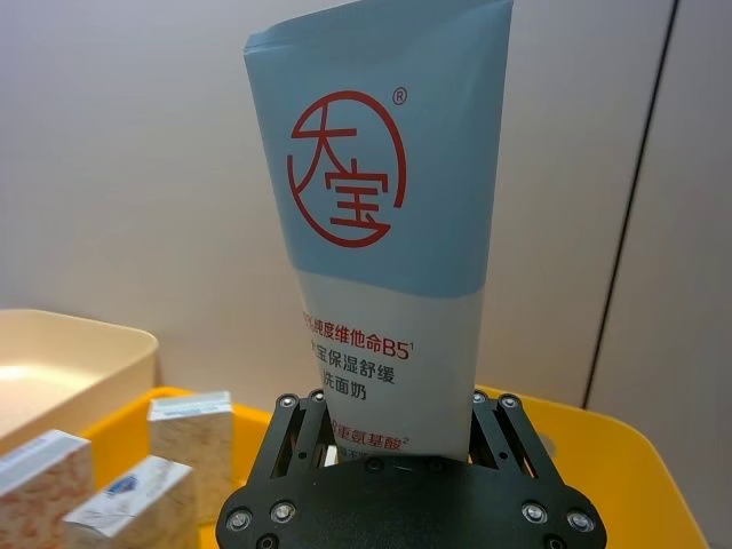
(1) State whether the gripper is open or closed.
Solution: The gripper is partly closed, with its jaws around an object.
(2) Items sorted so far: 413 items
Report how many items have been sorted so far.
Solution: 413 items
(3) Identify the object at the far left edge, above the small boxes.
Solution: It is a cream-colored plastic bin or tray.
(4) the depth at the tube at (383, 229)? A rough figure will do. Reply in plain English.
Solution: The camera is 10cm from the tube at (383, 229).
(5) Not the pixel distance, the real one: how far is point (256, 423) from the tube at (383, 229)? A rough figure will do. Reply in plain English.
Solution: Approximately 34cm.
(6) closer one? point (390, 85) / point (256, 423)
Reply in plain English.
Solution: Pretty sure it's point (390, 85).
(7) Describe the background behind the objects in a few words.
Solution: A plain, pale wall or panel with a dark vertical seam
